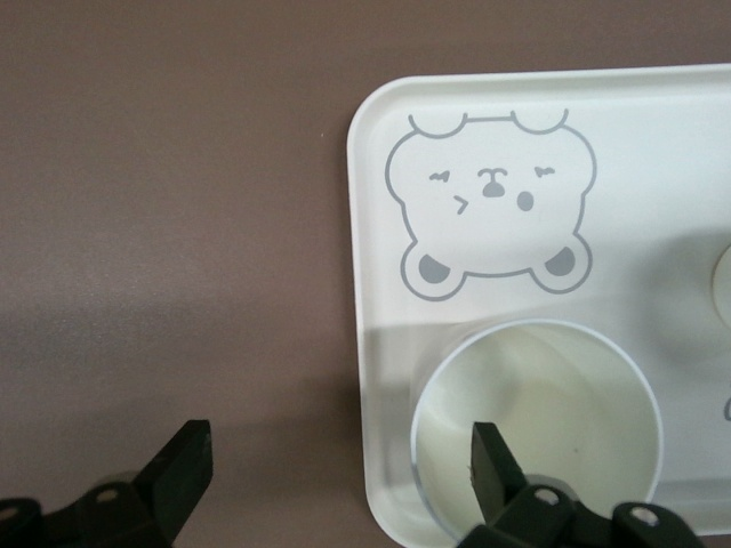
Should the hand be moved left or right to match up with the cup seen at (x=569, y=402)?
Right.
How should I move — left/right, up/down — so the gripper aims at the cream bear tray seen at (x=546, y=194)? Don't use digits.
Ten centimetres right / ten centimetres up.
What forward advance puts the fingertips level with the cup seen at (x=569, y=402)? Don't use digits.
Four centimetres.
